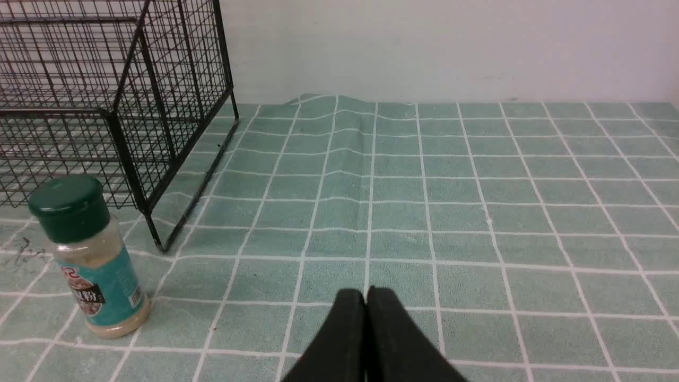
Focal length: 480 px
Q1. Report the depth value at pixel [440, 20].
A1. 52.7 centimetres

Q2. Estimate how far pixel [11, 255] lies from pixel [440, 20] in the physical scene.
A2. 46.3 centimetres

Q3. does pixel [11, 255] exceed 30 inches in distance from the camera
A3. No

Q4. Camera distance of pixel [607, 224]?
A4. 38.7 centimetres

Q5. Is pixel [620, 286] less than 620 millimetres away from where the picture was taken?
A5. Yes

